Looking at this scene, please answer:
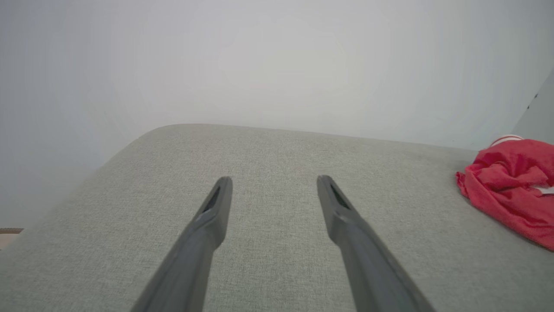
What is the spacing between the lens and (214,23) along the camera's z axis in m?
0.492

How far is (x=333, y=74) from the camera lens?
21.62 inches

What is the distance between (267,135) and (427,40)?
0.460 m

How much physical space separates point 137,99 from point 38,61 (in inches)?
10.56

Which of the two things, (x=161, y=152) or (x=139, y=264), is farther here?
(x=161, y=152)

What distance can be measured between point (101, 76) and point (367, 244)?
2.370 feet

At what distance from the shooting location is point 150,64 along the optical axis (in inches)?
21.15

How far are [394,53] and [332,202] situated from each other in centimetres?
57.9

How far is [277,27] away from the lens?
0.497m

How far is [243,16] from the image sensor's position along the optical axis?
485 millimetres

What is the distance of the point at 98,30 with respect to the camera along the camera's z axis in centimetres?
49.7

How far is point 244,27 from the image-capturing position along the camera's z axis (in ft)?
1.629

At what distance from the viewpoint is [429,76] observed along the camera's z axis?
1.811ft

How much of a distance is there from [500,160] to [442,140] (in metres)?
0.397

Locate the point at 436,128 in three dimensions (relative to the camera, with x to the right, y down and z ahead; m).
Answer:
(0.480, -0.062, 0.625)

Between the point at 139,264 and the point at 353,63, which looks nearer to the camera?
the point at 139,264

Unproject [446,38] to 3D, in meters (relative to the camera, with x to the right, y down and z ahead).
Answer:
(0.420, -0.274, 0.505)

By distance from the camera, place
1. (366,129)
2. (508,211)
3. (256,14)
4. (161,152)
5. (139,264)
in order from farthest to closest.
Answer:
(366,129)
(256,14)
(161,152)
(508,211)
(139,264)

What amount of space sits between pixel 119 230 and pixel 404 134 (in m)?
0.702

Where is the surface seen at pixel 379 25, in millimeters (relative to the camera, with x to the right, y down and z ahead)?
(245, -293, 494)

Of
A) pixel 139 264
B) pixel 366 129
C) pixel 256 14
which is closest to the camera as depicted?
pixel 139 264

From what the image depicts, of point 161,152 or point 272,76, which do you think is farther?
point 272,76

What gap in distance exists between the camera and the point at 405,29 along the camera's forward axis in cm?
49.8
